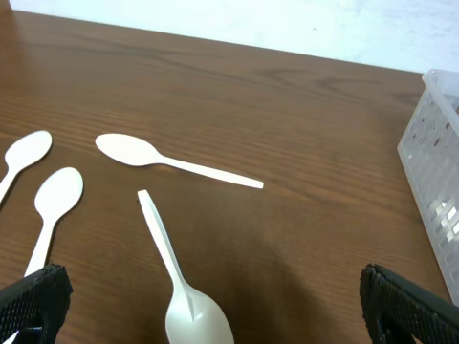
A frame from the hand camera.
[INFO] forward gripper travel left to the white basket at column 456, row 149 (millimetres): 153
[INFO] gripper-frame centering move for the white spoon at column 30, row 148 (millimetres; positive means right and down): [-185, 45]
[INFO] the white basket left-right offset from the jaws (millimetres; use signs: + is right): 191
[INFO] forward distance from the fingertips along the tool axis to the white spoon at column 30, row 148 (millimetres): 224
